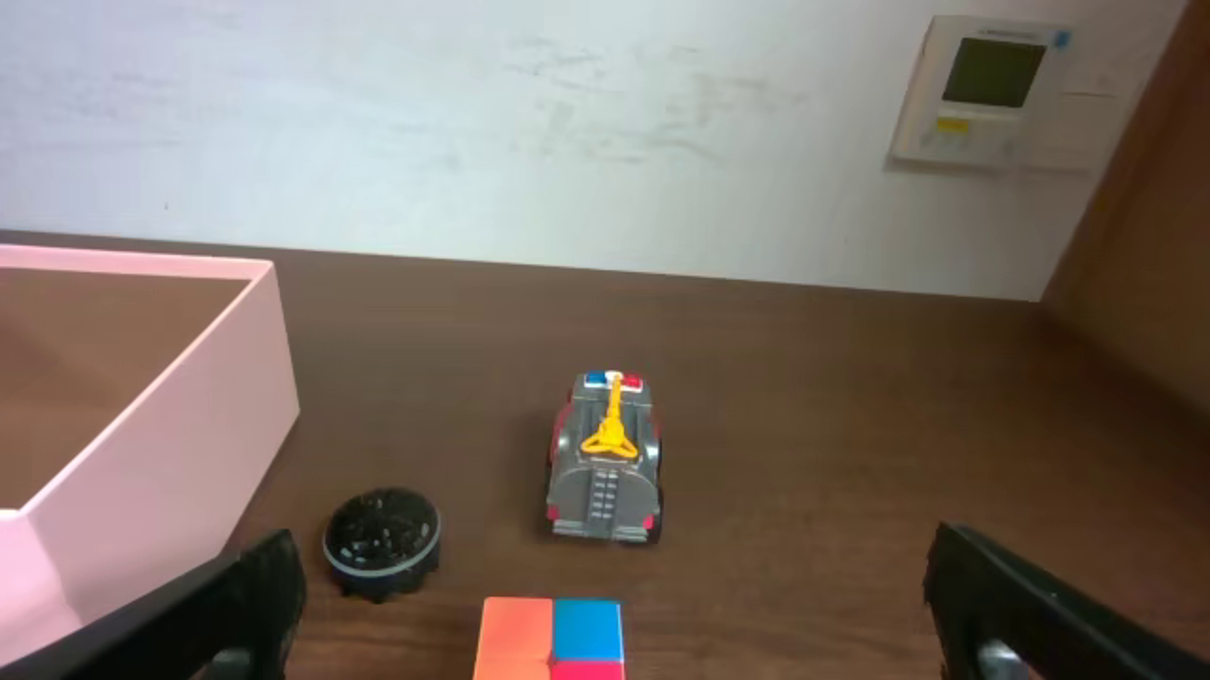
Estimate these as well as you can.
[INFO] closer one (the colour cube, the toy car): the colour cube
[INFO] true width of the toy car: 4.8 centimetres
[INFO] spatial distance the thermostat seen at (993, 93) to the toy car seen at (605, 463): 52.5 centimetres
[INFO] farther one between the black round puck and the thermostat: the thermostat
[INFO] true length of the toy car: 8.3 centimetres
